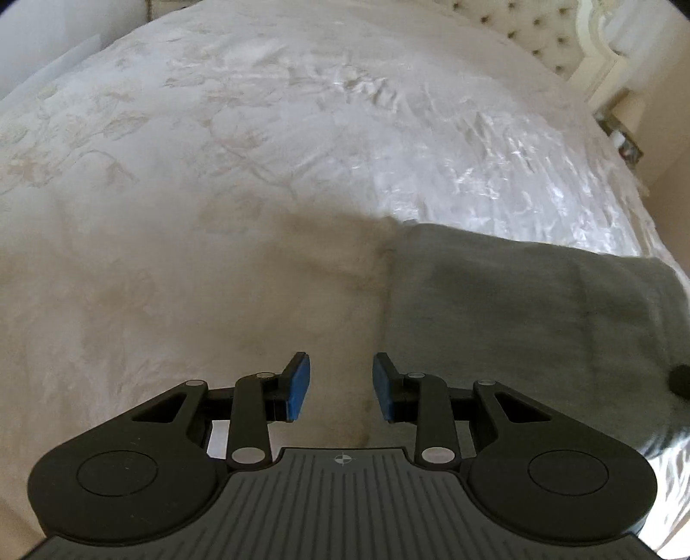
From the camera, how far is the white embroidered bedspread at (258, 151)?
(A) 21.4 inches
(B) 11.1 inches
(B)
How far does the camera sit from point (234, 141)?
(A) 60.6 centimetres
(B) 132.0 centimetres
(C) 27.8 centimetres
(C)
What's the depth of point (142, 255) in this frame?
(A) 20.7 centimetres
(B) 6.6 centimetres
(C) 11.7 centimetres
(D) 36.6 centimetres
(A)
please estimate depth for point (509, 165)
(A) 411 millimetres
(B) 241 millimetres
(A)
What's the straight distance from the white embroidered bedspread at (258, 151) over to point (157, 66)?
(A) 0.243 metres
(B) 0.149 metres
(A)
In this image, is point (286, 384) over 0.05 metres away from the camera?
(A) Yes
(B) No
(A)
